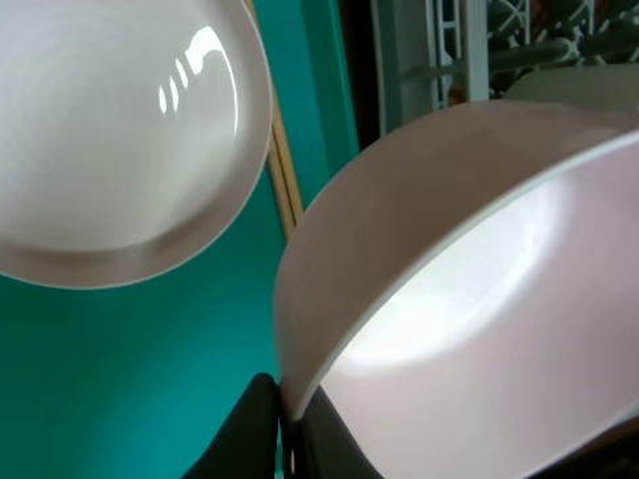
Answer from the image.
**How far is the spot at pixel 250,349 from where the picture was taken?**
Roughly 28.3 centimeters.

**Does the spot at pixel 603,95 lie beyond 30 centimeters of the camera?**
No.

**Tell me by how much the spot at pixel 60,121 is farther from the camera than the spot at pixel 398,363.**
Roughly 6.2 centimeters.

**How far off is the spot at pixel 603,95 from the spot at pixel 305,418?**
Roughly 22.4 centimeters.

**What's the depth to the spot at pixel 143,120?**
Roughly 22.4 centimeters.

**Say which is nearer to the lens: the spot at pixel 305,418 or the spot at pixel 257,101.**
The spot at pixel 305,418.

